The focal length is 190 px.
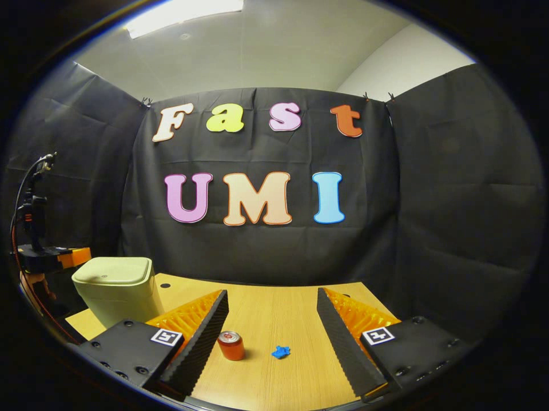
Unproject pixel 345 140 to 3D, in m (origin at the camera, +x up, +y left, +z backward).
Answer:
(0.457, -0.426, -1.019)

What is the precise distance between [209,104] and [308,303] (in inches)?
55.50

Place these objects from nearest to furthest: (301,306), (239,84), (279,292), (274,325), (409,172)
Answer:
(274,325), (301,306), (279,292), (409,172), (239,84)

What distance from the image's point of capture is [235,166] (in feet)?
3.207

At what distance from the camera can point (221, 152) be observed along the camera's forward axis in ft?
3.262

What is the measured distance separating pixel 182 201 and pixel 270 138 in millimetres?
634

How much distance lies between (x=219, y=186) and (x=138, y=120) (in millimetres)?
1000

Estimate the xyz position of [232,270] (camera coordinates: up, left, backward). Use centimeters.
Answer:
(-37.8, 21.7, -89.8)

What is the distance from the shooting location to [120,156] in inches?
36.69

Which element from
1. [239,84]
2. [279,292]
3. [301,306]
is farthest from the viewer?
[239,84]

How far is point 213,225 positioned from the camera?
929 millimetres

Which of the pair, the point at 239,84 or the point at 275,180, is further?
the point at 239,84

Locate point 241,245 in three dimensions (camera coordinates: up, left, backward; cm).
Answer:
(-22.2, 16.7, -91.1)

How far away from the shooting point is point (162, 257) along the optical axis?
35.85 inches

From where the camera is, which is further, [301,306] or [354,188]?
[354,188]

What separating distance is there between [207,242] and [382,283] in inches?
40.62

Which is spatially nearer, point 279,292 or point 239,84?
point 279,292

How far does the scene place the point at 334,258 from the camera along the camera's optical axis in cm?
88.6

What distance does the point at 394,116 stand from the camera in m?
0.949

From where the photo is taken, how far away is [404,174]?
89.6cm

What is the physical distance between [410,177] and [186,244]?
51.89 inches

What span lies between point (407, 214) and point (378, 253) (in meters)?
0.298

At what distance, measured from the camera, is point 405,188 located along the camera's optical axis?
883mm
